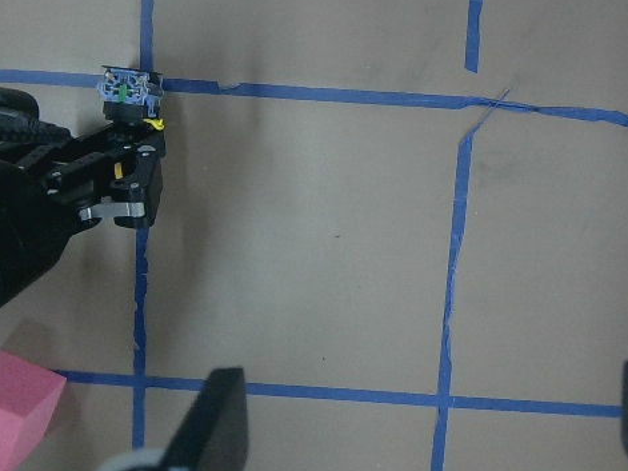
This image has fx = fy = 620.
I need to move sideways to line up with the pink cube at column 6, row 396, and the move is 11.4 inches to the left.
The remaining forward travel before the fingers are even with the pink cube at column 6, row 396 is 10.6 inches.
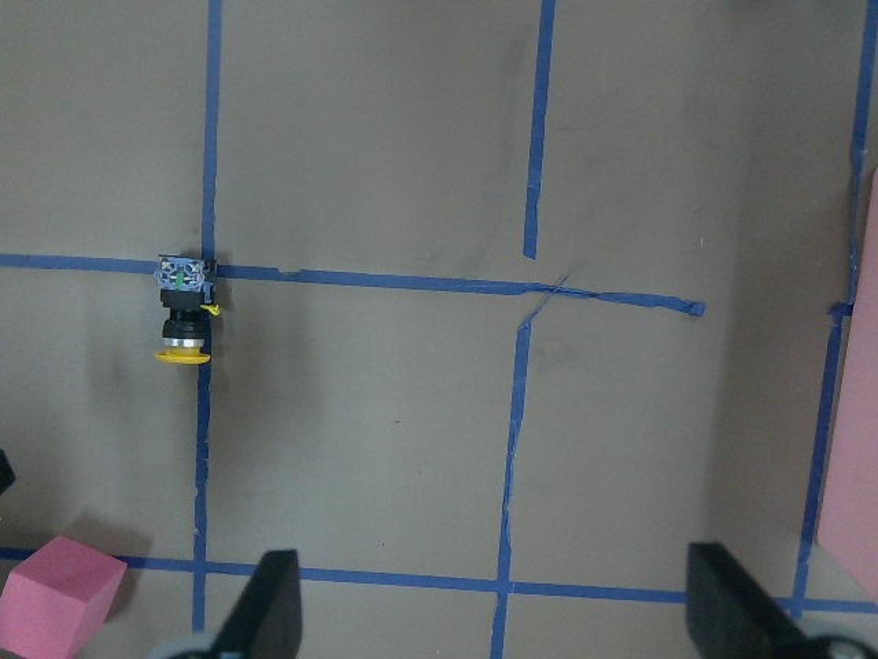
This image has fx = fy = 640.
I need to move sideways to line up with the pink cube at column 56, row 597, and the move is 11.3 inches to the left.
The remaining forward travel before the fingers are even with the pink cube at column 56, row 597 is 10.7 inches.
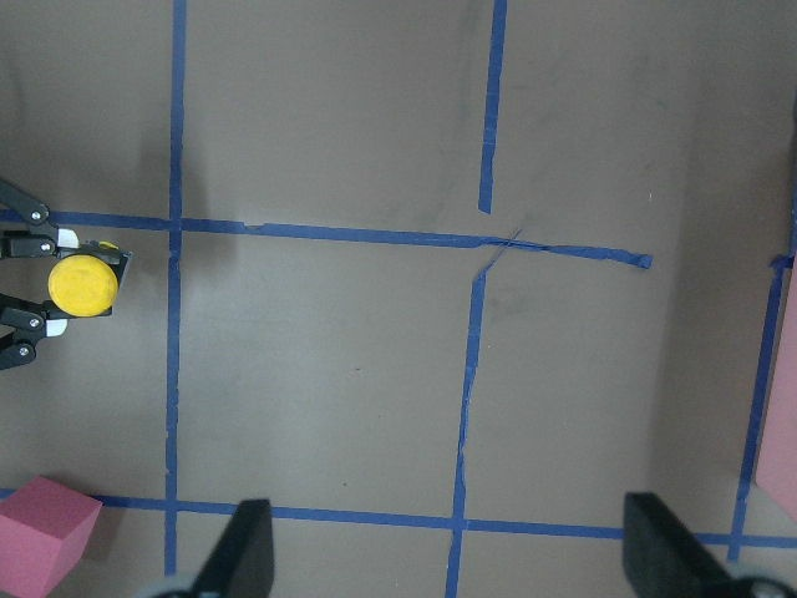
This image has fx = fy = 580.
I need to move sideways to line up with the pink cube at column 47, row 520, and the move is 11.3 inches to the left.
The remaining forward travel before the fingers are even with the pink cube at column 47, row 520 is 10.6 inches.
